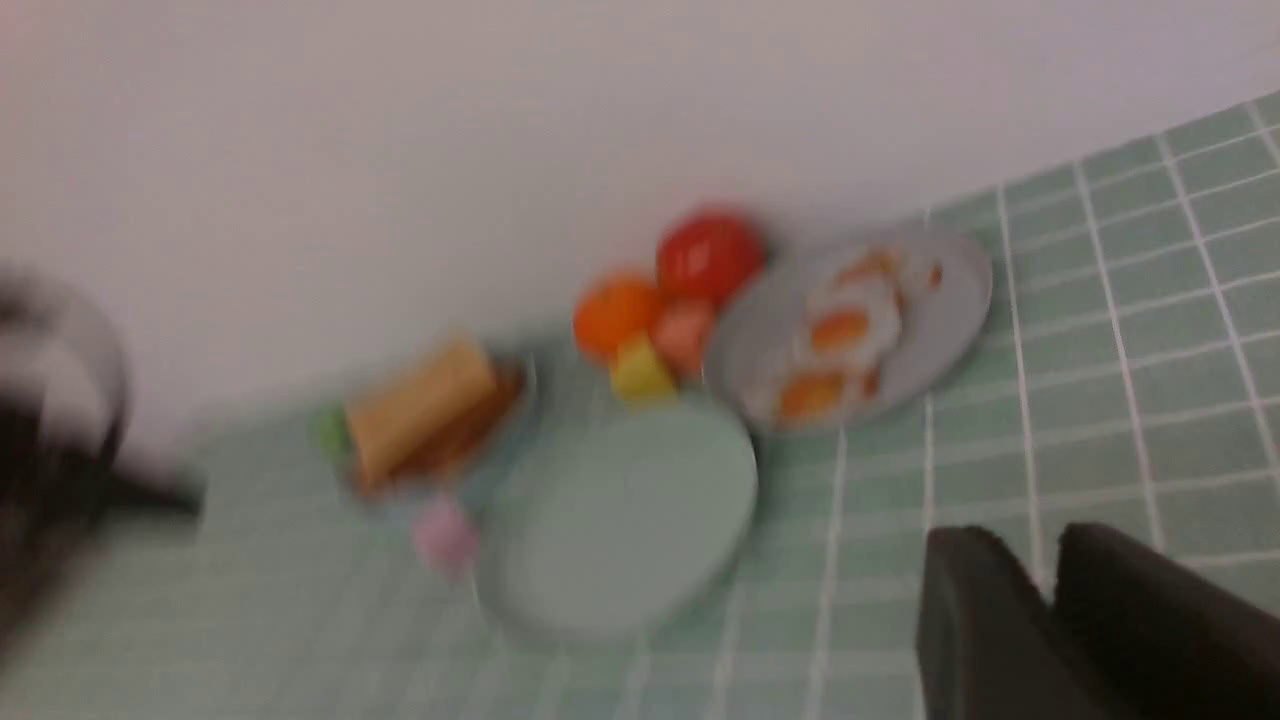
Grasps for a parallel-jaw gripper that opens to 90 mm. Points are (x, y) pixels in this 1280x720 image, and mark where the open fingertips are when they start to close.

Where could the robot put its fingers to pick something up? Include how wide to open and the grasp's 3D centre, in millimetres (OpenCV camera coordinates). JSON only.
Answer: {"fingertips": [[412, 554], [489, 523]], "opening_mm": 60, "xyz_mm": [-134, 105, 585]}

